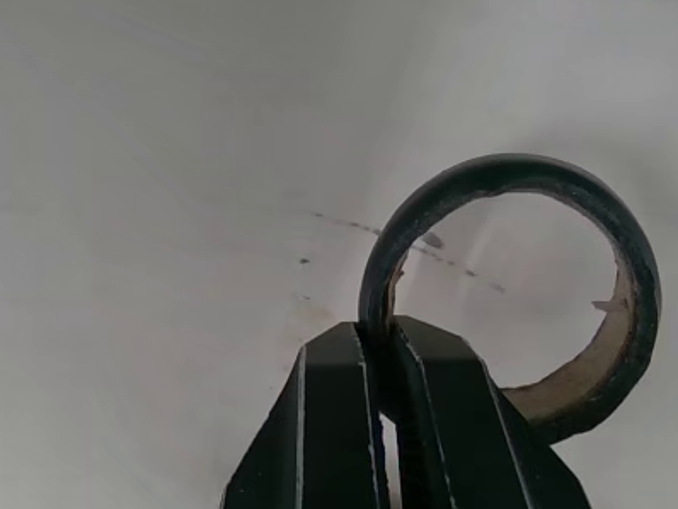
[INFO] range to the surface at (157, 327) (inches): 4.7
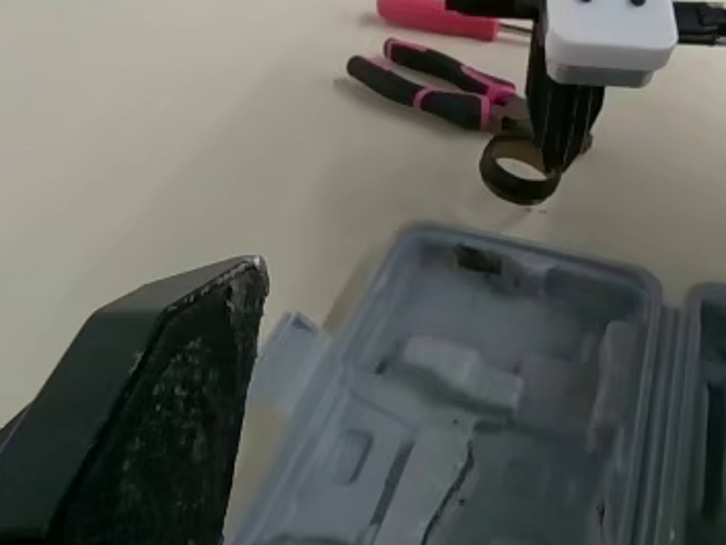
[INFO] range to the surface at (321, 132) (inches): 18.3
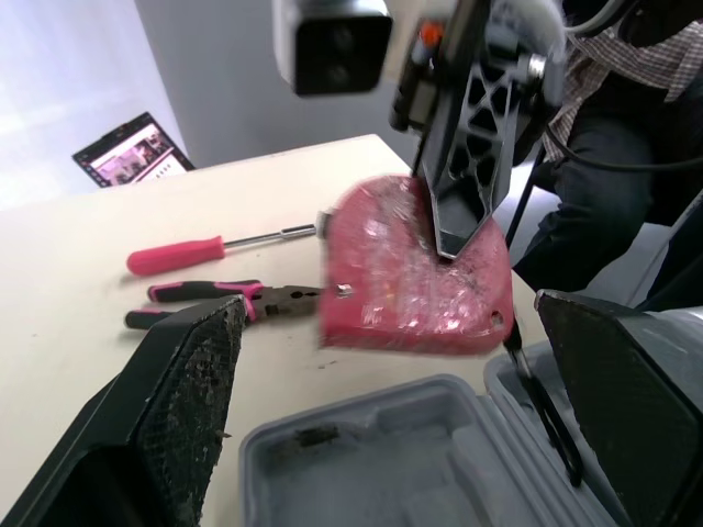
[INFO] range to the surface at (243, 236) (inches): 17.2
